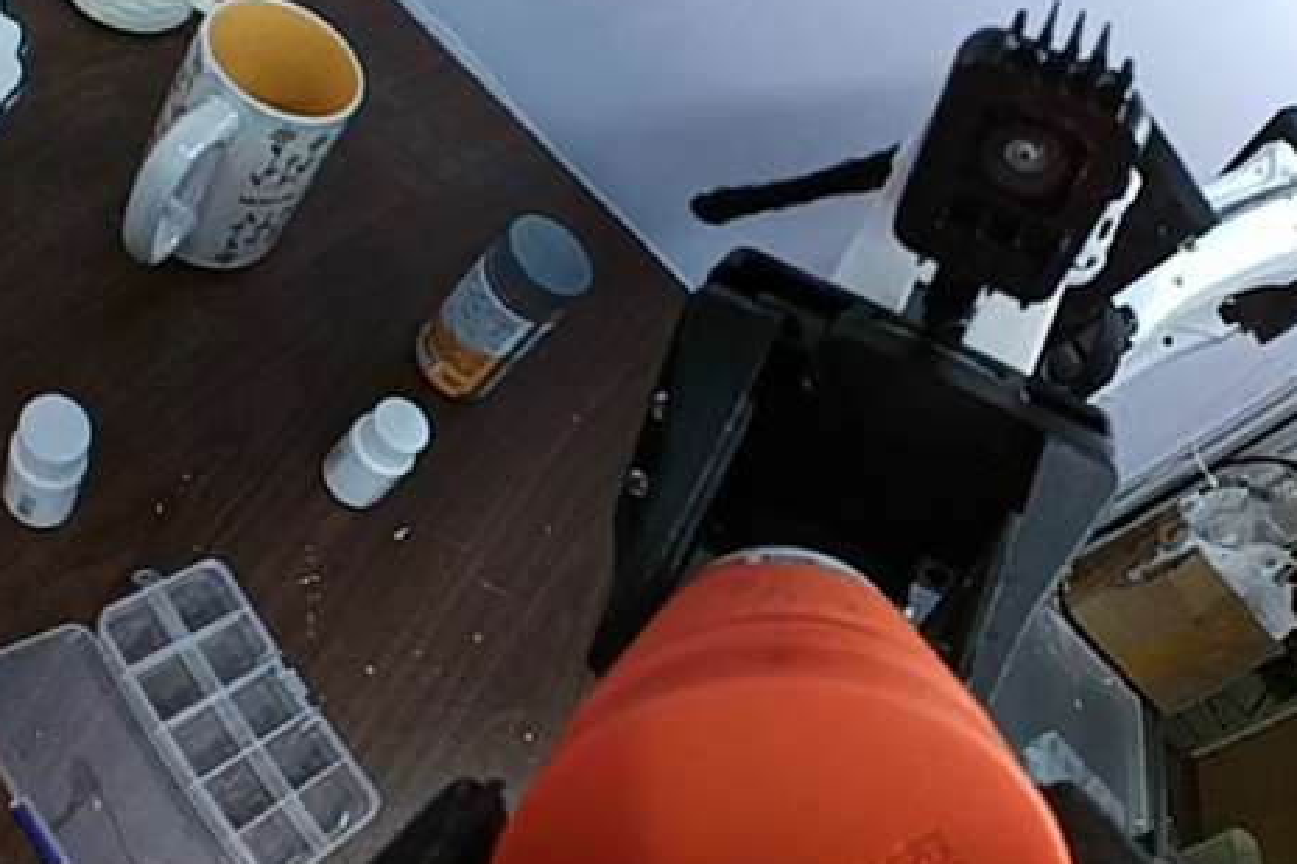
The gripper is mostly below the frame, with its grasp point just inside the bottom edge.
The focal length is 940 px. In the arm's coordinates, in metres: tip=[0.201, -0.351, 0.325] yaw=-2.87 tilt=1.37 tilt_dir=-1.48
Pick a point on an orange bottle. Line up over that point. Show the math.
Orange bottle: pixel (781, 806)
Spot straight below the gripper: (765, 835)
Offset right in the picture ≈ -0.014 m
Offset up in the picture ≈ -0.005 m (as if seen from straight overhead; perspective puts the point's pixel above the landing spot)
Picture right, in the arm's axes = (cos(yaw), sin(yaw)) = (cos(-2.87), sin(-2.87)) = (-0.963, -0.268)
Picture up, in the arm's axes = (-sin(yaw), cos(yaw)) = (0.268, -0.963)
Move = offset right · picture right + offset up · picture up = -0.014 · (-0.963, -0.268) + (-0.005) · (0.268, -0.963) = (0.012, 0.009) m
New position = tip + move = (0.201, -0.351) + (0.012, 0.009) = (0.213, -0.342) m
Length of the move = √(0.012² + 0.009²) = 0.015 m
Lined up before the move (within 0.02 m)? 0.015 < 0.02, so yes
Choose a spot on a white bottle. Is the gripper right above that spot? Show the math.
White bottle: pixel (389, 437)
Spot straight below the gripper: (765, 835)
Offset right in the picture ≈ -0.003 m
Offset up in the picture ≈ 0.243 m
Picture right, in the arm's axes = (cos(yaw), sin(yaw)) = (cos(-2.87), sin(-2.87)) = (-0.963, -0.268)
Picture up, in the arm's axes = (-sin(yaw), cos(yaw)) = (0.268, -0.963)
Move = offset right · picture right + offset up · picture up = -0.003 · (-0.963, -0.268) + 0.243 · (0.268, -0.963) = (0.068, -0.233) m
New position = tip + move = (0.201, -0.351) + (0.068, -0.233) = (0.269, -0.584) m
Length of the move = √(0.068² + (-0.233)²) = 0.243 m
Lined up (within 0.02 m)? 0.243 ≥ 0.02, so no
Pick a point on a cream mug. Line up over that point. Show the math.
Cream mug: pixel (211, 213)
Spot straight below the gripper: (765, 835)
Offset right in the picture ≈ -0.132 m
Offset up in the picture ≈ 0.310 m
Picture right, in the arm's axes = (cos(yaw), sin(yaw)) = (cos(-2.87), sin(-2.87)) = (-0.963, -0.268)
Picture up, in the arm's axes = (-sin(yaw), cos(yaw)) = (0.268, -0.963)
Move = offset right · picture right + offset up · picture up = -0.132 · (-0.963, -0.268) + 0.310 · (0.268, -0.963) = (0.210, -0.263) m
New position = tip + move = (0.201, -0.351) + (0.210, -0.263) = (0.411, -0.614) m
Length of the move = √(0.210² + (-0.263)²) = 0.337 m
Lined up before the move (within 0.02 m)? 0.337 ≥ 0.02, so no
